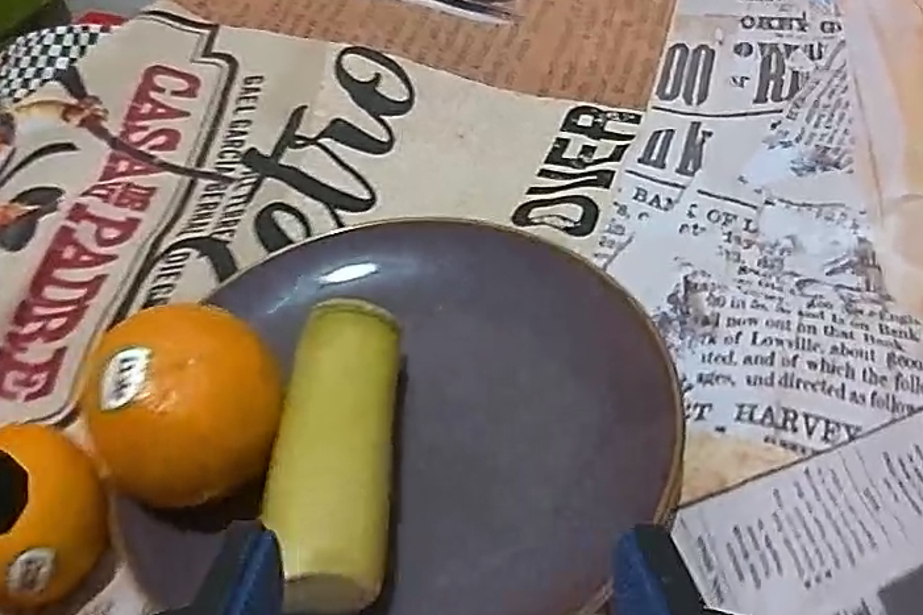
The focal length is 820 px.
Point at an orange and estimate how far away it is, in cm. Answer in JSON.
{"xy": [184, 394], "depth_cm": 23.6}
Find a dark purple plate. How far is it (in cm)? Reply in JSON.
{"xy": [543, 418], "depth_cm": 27.2}
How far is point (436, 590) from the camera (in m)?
0.235
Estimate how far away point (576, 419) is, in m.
0.268
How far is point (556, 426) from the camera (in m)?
0.269
